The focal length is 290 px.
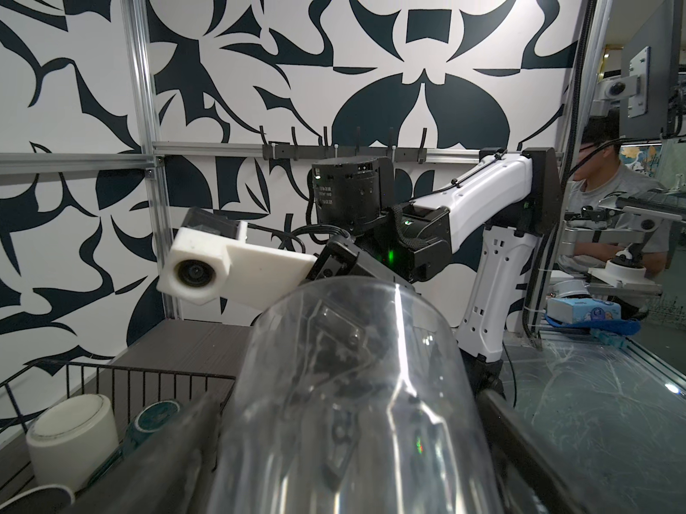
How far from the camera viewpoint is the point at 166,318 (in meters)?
0.868

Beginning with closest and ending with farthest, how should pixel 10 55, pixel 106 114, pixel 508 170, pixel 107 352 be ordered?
pixel 508 170 → pixel 10 55 → pixel 106 114 → pixel 107 352

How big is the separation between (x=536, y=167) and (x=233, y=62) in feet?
2.274

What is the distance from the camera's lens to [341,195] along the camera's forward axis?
8.79 inches

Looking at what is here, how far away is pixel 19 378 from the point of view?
1.688 ft

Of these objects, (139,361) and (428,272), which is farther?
(139,361)

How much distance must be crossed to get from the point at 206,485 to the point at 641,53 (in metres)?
0.873

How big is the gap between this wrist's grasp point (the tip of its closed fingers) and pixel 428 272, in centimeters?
19.8

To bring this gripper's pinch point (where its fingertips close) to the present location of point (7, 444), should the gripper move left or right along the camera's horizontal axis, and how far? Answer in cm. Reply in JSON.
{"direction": "left", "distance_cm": 52.9}

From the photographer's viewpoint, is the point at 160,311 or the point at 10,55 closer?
the point at 10,55

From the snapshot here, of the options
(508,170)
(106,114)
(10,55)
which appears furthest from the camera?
(106,114)

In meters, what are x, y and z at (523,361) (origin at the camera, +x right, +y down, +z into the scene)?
(0.426, 0.230, 0.685)

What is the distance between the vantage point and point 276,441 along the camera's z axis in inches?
2.53

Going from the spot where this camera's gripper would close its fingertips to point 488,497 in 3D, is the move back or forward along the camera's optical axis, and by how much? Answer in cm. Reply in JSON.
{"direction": "back", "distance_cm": 3.2}

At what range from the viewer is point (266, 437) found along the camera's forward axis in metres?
0.065

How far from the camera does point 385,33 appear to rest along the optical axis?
2.064 feet

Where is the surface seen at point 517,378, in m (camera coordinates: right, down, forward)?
(0.378, 0.245, 0.632)

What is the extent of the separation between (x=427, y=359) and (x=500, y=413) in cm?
2.1

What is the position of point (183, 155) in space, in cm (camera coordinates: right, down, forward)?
(-42.8, -25.5, 75.9)

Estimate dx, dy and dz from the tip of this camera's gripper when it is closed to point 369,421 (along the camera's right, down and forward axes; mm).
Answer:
(6, -14, -32)

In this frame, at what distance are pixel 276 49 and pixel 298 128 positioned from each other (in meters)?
0.173

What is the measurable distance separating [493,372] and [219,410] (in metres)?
0.462

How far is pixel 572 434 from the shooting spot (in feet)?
1.660

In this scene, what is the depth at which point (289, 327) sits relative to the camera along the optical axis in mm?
85

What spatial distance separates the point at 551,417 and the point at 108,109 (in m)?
1.092

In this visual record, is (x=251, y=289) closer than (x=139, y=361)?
Yes

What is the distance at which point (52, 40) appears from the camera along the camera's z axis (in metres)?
0.515
